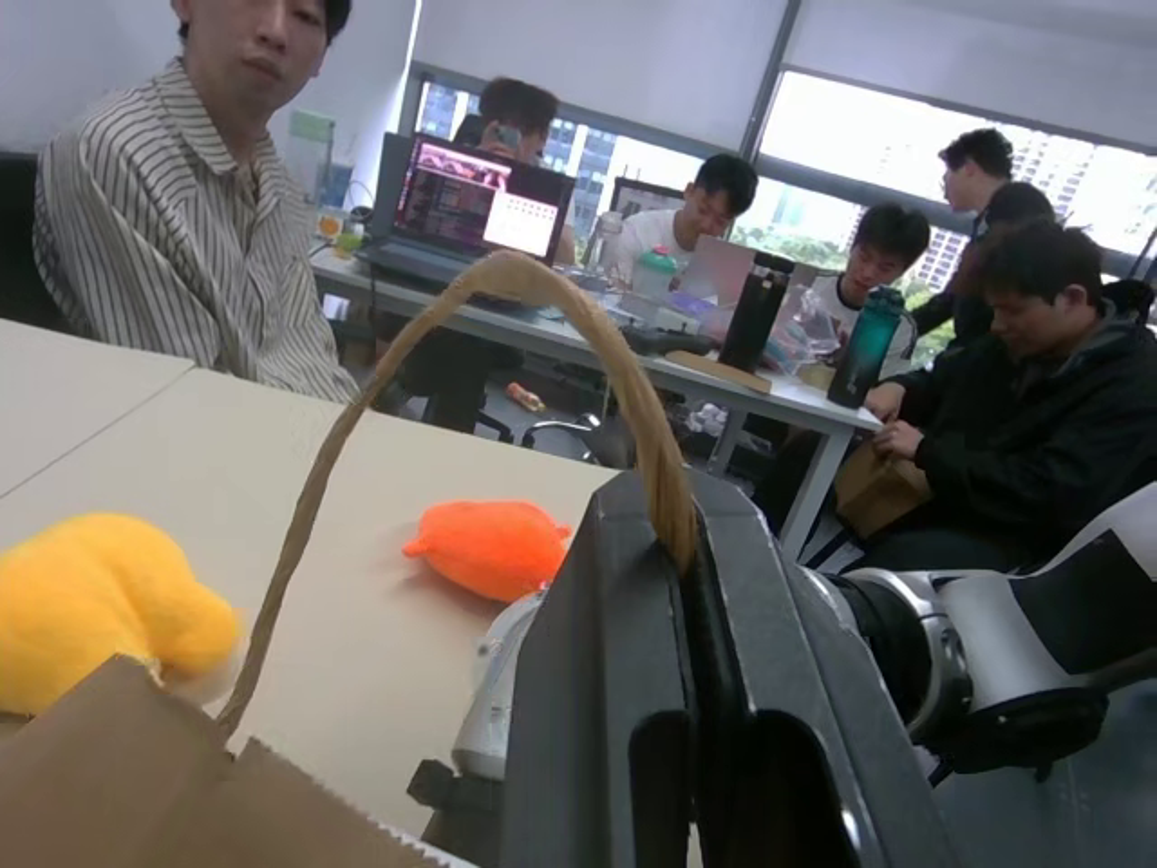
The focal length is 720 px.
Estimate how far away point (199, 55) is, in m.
0.868
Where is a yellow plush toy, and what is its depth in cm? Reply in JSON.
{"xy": [102, 586], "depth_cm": 31.4}
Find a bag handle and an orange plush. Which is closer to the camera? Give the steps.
Bag handle: pixel (669, 489), depth ≈ 7.3 cm
Orange plush: pixel (499, 550), depth ≈ 42.6 cm
Comparison: 7.3 < 42.6
Closer to the camera: bag handle
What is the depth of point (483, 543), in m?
0.428
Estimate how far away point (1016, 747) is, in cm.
28.9
